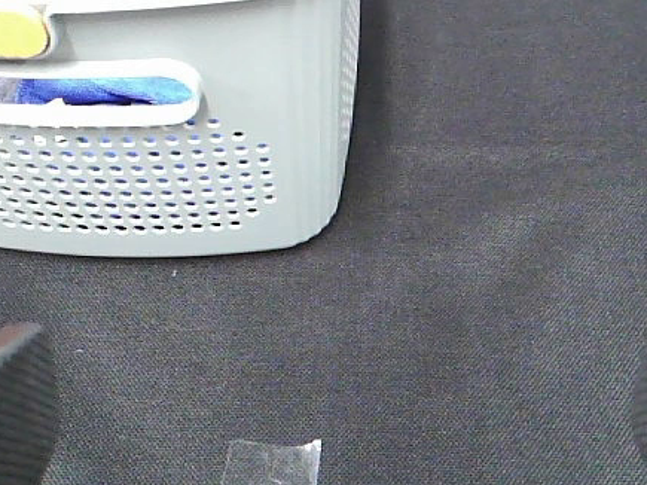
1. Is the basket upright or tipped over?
The basket is upright.
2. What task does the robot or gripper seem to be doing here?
It seems to be working around a basket on a dark cloth surface, perhaps to put something in or take something out.
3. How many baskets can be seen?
There is one basket in view.
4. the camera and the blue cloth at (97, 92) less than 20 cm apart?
Nope
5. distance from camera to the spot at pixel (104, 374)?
39.1 cm
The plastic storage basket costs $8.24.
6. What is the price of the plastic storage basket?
The plastic storage basket costs $8.24.
